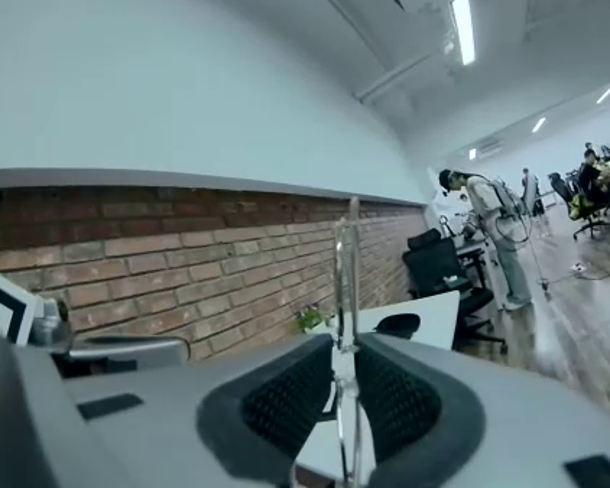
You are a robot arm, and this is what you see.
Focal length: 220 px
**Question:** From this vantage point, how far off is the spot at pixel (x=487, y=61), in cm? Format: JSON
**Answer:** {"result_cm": 194.6}

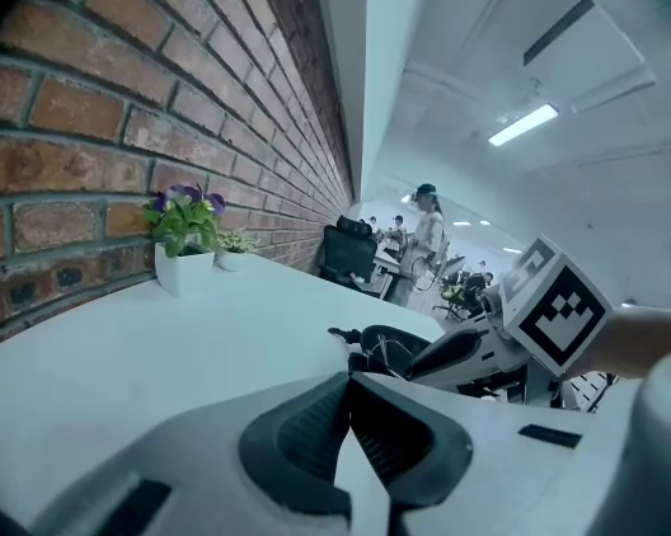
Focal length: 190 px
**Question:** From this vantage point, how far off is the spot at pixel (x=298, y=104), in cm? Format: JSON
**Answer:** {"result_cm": 48.1}

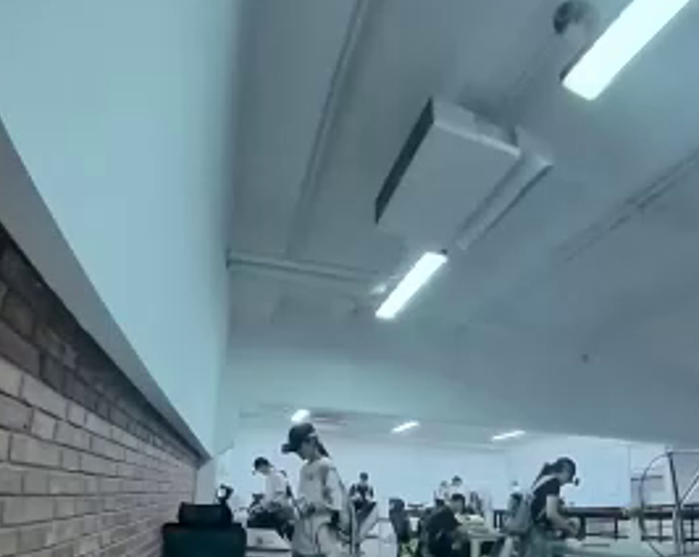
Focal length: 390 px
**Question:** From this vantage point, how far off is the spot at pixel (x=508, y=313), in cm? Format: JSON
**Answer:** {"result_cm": 452.4}

